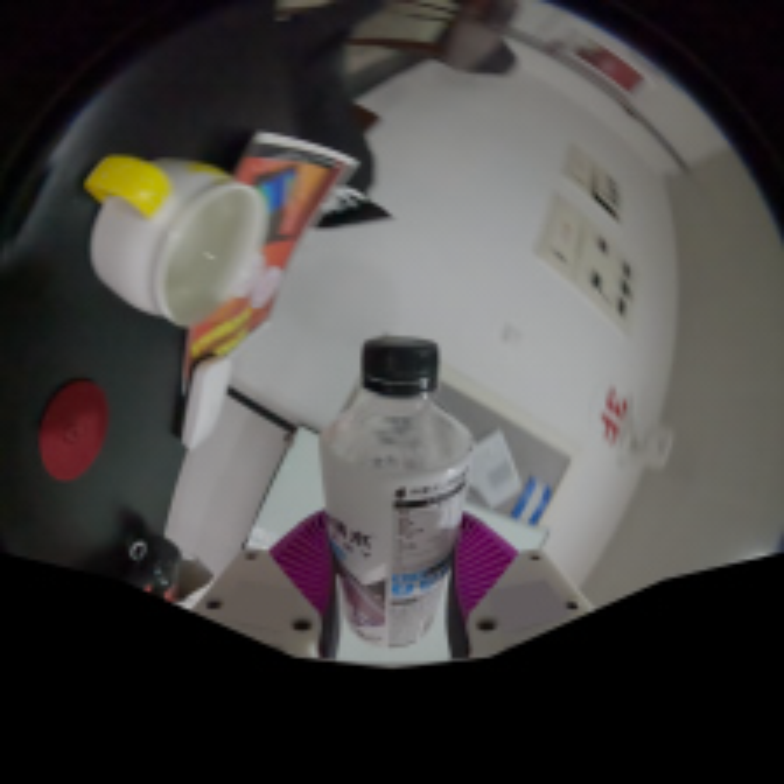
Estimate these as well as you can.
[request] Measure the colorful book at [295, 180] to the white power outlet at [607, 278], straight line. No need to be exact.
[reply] Straight line: 169 centimetres.
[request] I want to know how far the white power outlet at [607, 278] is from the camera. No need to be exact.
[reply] Somewhere near 129 centimetres.
